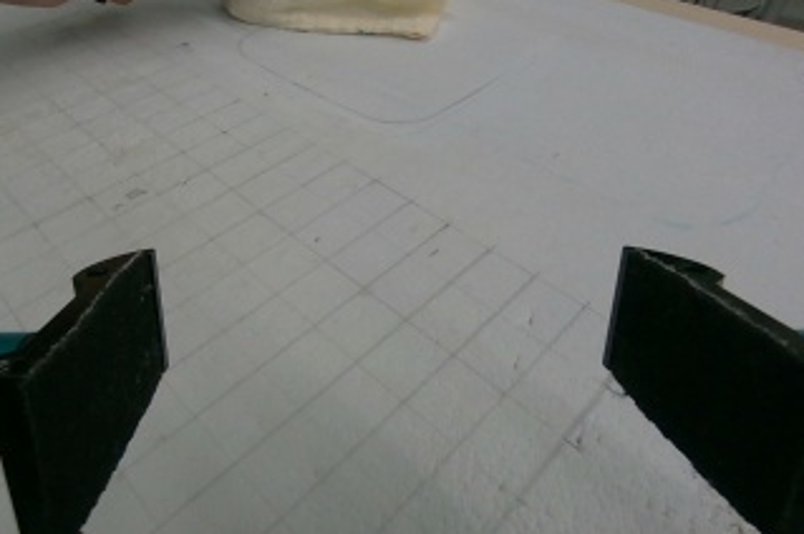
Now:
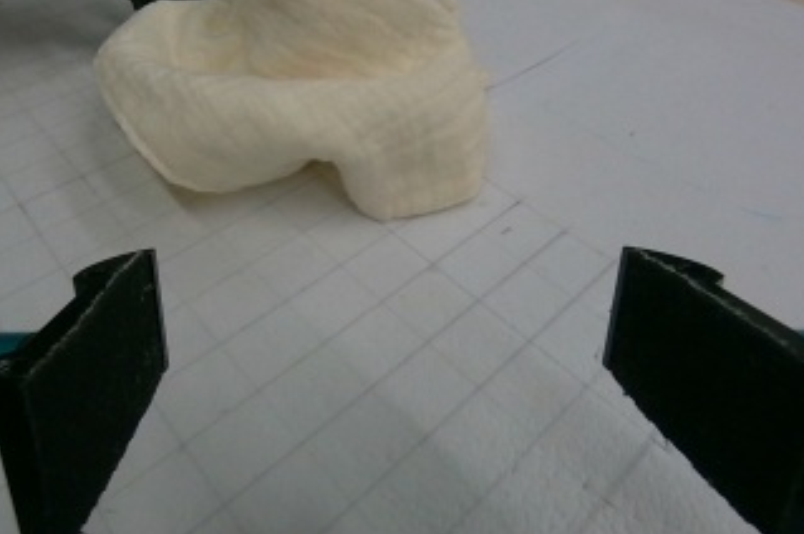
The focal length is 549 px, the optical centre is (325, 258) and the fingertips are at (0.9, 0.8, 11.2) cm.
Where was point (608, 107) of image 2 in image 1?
[534, 131]
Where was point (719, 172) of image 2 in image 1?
[635, 187]
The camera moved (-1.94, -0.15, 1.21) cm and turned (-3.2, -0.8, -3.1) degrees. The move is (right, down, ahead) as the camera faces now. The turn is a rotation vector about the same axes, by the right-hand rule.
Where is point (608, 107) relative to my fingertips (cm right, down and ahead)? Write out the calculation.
In image 1: (534, 131)
Lens distortion: small
Without the rotation = (534, 131) rotated by (3.2, 0.8, 3.1) degrees = (553, 109)
Disparity in x = 553 − 608 = -55 px
Pixels from centre = 553 − 325 = 228 px
Depth = (focal length × move right − pixels from centre × move ahead) / disparity = (549 × (-1.94) − 228 × 1.21) / (-55) = (-1065.06 − 275.88) / (-55) = -1340.94 / (-55) = 24.4 cm
Right of the camera = (x − centre x) × depth / focal length = (608 − 325) × 24.4 / 549 = 12.6 cm
Down from the camera = (y − centre y) × depth / focal length = (107 − 258) × 24.4 / 549 = -6.7 cm
Offset = (right, down, depth) − fingertips = (12.6, -6.7, 24.4) − (0.9, 0.8, 11.2) = (11.7, -7.5, 13.2) cm
Between the fingers? no
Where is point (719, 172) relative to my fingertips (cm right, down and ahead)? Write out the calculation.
In image 1: (635, 187)
Lens distortion: small
Without the rotation = (635, 187) rotated by (3.2, 0.8, 3.1) degrees = (652, 172)
Disparity in x = 652 − 719 = -67 px
Pixels from centre = 652 − 325 = 327 px
Depth = (focal length × move right − pixels from centre × move ahead) / disparity = (549 × (-1.94) − 327 × 1.21) / (-67) = (-1065.06 − 395.67) / (-67) = -1460.73 / (-67) = 21.8 cm
Right of the camera ≈ 15.8 cm
Down from the camera ≈ -3.5 cm
Offset = (right, down, depth) − fingertips = (15.8, -3.5, 21.8) − (0.9, 0.8, 11.2) = (14.9, -4.3, 10.6) cm
Between the fingers? no
